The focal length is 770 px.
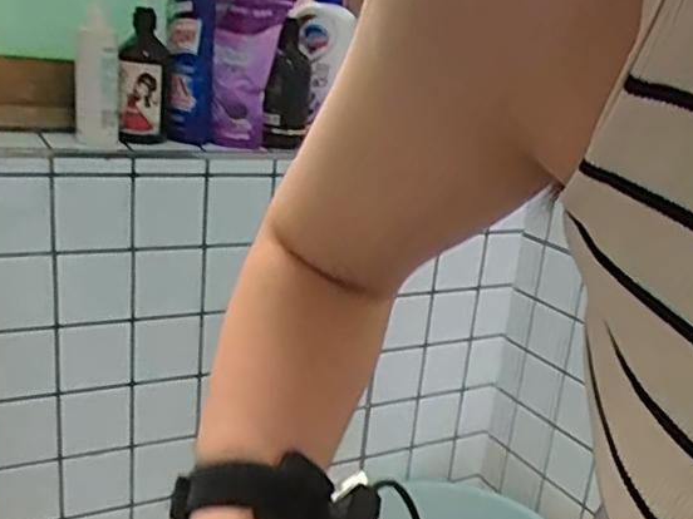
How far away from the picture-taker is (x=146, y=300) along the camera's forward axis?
3.433 ft

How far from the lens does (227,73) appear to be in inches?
40.94

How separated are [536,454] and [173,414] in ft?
1.984

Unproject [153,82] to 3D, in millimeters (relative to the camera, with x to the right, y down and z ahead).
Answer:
(-246, -227, 1006)

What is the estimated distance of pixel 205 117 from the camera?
1077 mm

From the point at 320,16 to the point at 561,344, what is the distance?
644mm

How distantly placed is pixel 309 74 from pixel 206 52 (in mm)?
153

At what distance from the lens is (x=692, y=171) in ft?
0.605

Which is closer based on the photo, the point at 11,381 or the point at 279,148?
the point at 11,381

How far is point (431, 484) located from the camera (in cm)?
137.7

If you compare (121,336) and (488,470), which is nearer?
(121,336)

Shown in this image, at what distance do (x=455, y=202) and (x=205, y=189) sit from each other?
0.799m

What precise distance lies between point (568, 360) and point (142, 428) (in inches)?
26.66

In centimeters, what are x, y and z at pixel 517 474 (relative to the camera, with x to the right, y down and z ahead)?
(30.1, 37.8, 133.6)

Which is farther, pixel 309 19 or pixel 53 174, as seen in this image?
pixel 309 19

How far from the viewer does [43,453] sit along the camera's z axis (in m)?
1.032

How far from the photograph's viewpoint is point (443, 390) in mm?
1344

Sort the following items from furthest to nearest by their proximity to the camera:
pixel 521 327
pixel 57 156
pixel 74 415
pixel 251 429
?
pixel 521 327, pixel 74 415, pixel 57 156, pixel 251 429

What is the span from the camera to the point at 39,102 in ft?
3.291

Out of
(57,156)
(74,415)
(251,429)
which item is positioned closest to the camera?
(251,429)

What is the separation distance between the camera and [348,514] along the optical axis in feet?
1.229

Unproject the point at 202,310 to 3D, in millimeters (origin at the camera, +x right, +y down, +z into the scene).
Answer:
(-198, 70, 1068)

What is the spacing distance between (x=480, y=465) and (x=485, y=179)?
124.4cm
